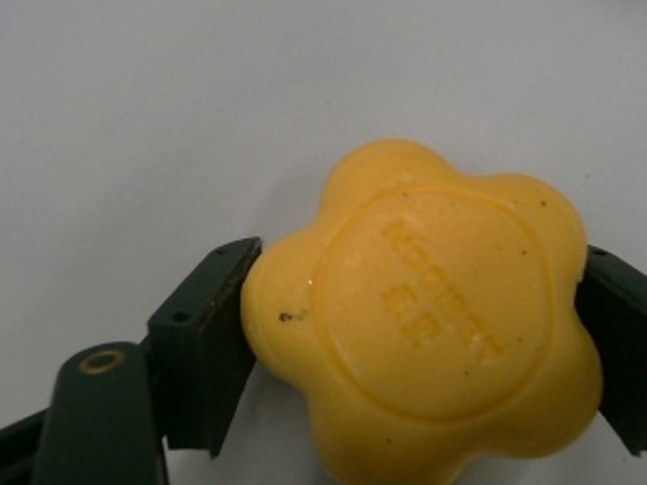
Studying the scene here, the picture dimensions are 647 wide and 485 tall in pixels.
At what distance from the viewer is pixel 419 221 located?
6.6 cm

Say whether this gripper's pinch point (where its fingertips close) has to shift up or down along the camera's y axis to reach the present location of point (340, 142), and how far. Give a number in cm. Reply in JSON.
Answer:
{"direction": "up", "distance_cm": 3.3}

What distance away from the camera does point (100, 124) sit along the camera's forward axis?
0.412ft

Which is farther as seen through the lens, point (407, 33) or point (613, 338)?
point (407, 33)

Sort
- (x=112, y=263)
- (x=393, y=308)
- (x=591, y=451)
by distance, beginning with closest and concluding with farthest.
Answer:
(x=393, y=308), (x=591, y=451), (x=112, y=263)

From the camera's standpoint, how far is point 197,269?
0.083 metres

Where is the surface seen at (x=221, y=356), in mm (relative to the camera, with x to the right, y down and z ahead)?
(-17, 19, 74)

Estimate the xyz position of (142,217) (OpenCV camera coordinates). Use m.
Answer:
(-0.046, -0.007, 0.116)

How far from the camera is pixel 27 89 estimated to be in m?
0.131

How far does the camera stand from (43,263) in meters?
0.115

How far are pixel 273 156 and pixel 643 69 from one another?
0.107 metres

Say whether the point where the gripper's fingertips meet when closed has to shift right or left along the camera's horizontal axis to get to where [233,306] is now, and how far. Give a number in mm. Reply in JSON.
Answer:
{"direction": "left", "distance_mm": 35}

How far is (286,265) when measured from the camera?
72 mm

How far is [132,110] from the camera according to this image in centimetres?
12.6

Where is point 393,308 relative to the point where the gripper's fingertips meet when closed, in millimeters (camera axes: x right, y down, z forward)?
(-9, 3, -47)

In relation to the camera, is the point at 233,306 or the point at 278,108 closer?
the point at 233,306

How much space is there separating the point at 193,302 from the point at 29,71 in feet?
0.347

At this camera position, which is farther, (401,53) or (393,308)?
(401,53)

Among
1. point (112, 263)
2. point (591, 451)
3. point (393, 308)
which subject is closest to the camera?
point (393, 308)

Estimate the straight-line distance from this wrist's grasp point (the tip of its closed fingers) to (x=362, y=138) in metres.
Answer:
0.036

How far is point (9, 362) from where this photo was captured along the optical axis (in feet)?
0.357

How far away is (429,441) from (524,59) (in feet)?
0.356

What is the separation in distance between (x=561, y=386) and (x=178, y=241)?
9.1cm

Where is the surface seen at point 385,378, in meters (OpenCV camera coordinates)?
(0.009, 0.020, 0.063)

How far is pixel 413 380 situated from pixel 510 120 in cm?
8.5

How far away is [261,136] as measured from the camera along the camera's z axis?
120mm
